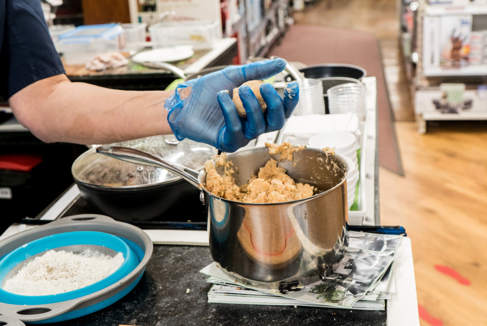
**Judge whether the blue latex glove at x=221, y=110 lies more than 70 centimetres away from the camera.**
yep

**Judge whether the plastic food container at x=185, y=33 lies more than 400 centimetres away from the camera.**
nope

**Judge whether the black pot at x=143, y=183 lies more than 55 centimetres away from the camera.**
yep

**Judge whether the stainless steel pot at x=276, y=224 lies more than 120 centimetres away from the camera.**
nope

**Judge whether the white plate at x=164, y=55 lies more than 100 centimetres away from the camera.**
yep

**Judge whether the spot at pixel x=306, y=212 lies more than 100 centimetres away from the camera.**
nope

